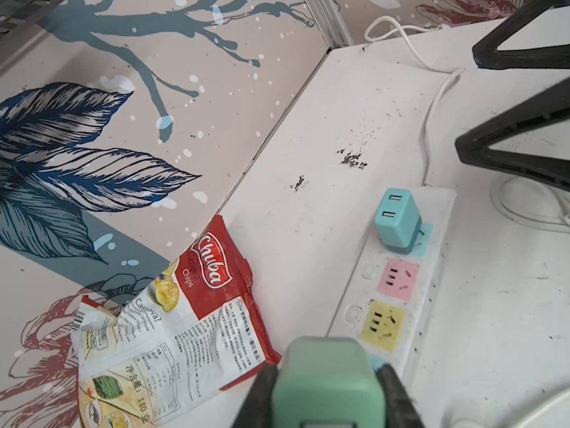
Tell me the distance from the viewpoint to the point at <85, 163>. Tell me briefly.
Around 52 cm.
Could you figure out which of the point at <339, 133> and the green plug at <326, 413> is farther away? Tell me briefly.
Looks like the point at <339, 133>.
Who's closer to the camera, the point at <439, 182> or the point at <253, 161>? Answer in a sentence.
Pretty sure it's the point at <439, 182>.
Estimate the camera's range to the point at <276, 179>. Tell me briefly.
Around 56 cm.
